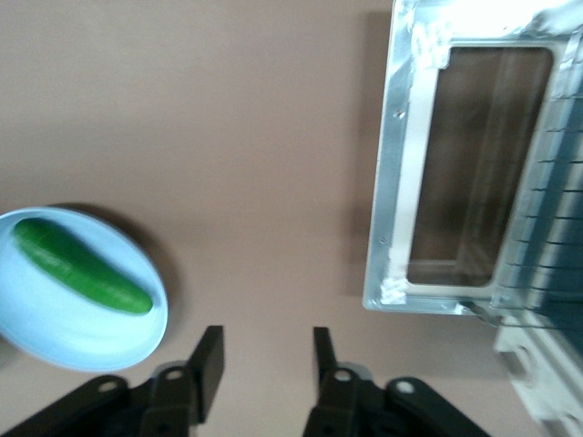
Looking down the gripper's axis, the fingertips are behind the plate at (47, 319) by 27 centimeters.
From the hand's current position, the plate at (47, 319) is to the left.
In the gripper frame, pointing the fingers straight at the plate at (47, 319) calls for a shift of 30 centimeters to the left and 11 centimeters down.
